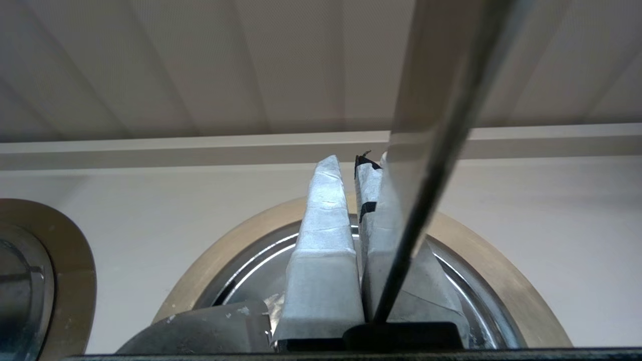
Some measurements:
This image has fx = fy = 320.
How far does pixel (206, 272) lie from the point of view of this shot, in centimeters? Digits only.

25.1

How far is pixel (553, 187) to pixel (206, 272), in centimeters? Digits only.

30.1

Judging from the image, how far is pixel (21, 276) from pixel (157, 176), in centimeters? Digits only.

12.6

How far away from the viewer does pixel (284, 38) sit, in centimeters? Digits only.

22.9

